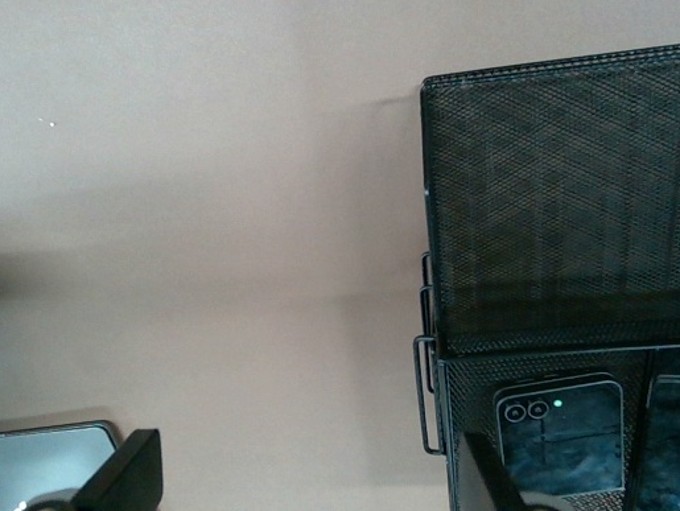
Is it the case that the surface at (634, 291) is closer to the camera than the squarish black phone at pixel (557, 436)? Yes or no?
No.
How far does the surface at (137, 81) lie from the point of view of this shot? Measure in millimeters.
Roughly 396 mm.
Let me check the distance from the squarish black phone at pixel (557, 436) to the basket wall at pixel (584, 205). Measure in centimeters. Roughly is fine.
Roughly 18 cm.
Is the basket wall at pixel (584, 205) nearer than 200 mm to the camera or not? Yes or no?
No.
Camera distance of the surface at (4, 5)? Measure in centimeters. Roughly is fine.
Roughly 39 cm.
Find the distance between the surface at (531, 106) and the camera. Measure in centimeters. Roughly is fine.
Roughly 36 cm.
